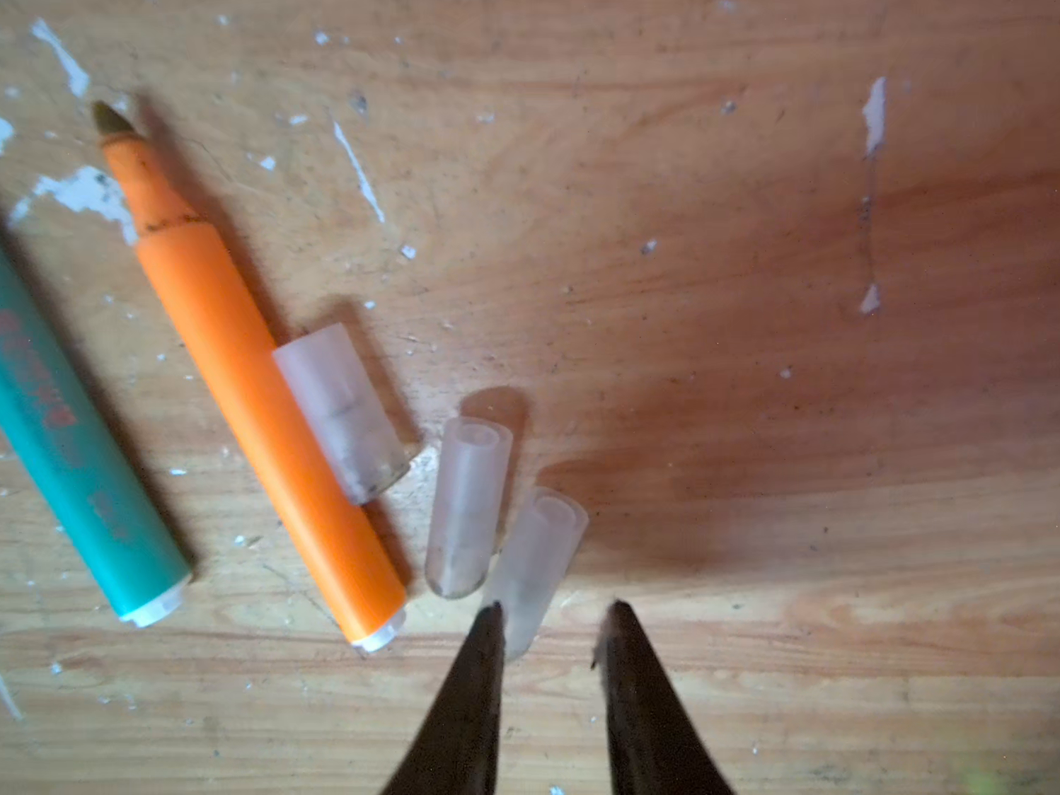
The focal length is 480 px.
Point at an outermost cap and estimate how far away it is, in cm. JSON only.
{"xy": [533, 571], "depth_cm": 10.9}
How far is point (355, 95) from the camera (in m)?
0.099
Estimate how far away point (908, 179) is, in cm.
9.4
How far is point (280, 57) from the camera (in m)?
0.098
